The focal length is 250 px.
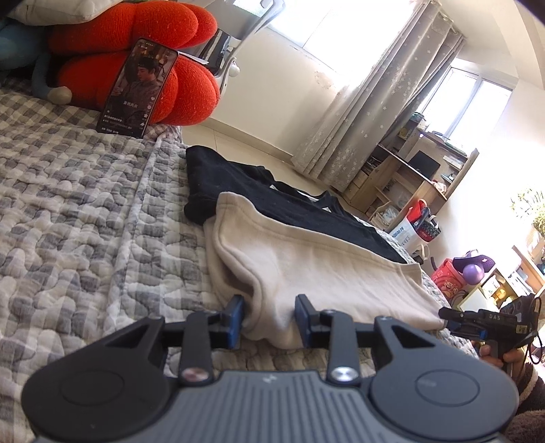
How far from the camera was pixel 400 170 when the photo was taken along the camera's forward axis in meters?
2.401

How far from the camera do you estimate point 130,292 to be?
0.457ft

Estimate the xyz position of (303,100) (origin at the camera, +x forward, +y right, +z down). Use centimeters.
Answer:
(211.4, 32.5, -130.6)

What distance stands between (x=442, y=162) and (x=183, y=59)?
8.240ft

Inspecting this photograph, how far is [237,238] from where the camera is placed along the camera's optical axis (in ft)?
0.686

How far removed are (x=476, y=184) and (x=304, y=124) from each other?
1.694 m

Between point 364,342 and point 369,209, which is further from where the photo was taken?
point 369,209

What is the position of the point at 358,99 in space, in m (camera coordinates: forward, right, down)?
(1.945, 0.811, -1.265)

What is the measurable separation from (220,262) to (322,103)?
244.6 cm

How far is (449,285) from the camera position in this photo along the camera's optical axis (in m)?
1.485

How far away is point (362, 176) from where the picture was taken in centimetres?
245.9

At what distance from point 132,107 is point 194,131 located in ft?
5.462

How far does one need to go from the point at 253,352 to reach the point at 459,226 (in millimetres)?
2190

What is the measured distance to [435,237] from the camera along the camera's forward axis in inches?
69.59

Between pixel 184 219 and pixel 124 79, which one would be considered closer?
pixel 184 219

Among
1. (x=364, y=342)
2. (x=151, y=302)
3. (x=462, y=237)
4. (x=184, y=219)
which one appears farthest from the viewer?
(x=462, y=237)

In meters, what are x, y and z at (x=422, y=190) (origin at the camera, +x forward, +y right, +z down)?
(1.867, 1.318, -0.423)

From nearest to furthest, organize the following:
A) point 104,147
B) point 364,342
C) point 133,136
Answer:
point 364,342 → point 104,147 → point 133,136

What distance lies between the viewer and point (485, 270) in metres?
1.286

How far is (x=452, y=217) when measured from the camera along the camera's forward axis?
175.0 cm

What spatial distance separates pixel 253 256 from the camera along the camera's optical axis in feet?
0.639

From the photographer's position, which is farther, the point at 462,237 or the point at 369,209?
the point at 369,209

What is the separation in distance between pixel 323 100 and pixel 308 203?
2.222 metres
